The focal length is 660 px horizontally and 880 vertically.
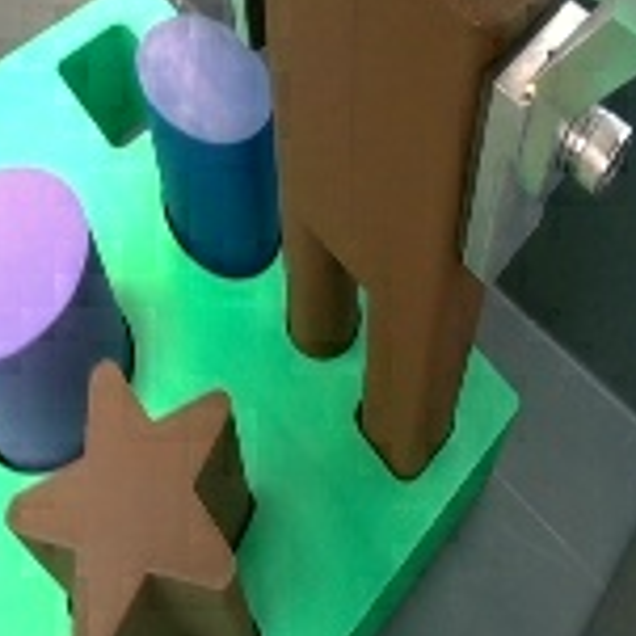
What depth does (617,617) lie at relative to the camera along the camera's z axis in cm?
23.2

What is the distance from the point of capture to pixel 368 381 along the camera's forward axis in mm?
194

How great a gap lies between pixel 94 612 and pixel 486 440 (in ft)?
0.415

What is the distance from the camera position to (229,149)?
204 mm

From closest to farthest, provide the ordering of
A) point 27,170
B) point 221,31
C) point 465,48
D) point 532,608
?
point 465,48
point 27,170
point 221,31
point 532,608

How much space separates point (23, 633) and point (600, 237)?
0.221 m

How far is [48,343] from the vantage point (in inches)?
7.07

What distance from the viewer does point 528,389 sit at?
27.6cm

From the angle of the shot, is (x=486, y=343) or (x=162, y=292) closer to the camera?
(x=162, y=292)

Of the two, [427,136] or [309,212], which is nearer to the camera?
[427,136]

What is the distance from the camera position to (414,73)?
115 millimetres

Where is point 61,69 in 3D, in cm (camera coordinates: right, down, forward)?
(-11.2, -8.2, 28.5)

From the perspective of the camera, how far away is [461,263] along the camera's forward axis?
140mm

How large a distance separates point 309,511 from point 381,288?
7.1cm

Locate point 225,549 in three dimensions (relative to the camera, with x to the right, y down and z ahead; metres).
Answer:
(-0.021, 0.039, 0.155)

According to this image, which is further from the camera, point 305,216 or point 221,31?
point 221,31

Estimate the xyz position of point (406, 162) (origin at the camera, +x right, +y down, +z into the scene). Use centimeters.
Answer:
(1.8, -2.3, 12.9)

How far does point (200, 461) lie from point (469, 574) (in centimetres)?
12.8

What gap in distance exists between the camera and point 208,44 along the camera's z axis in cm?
21.7

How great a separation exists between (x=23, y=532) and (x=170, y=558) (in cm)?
3.4

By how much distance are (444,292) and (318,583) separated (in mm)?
88

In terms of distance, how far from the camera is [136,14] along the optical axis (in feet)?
0.971

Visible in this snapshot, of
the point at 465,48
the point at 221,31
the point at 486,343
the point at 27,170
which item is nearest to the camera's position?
the point at 465,48
